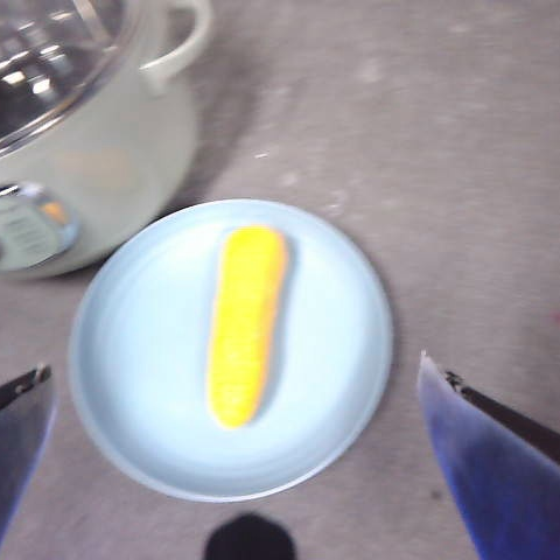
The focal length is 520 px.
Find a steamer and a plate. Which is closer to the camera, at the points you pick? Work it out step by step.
Steamer: pixel (35, 140), depth ~ 28.7 cm
Plate: pixel (337, 351), depth ~ 33.0 cm
Compare the depths: 28.7 < 33.0
Answer: steamer
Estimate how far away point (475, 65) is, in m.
0.43
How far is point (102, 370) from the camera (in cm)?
34.1
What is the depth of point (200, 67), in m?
0.49
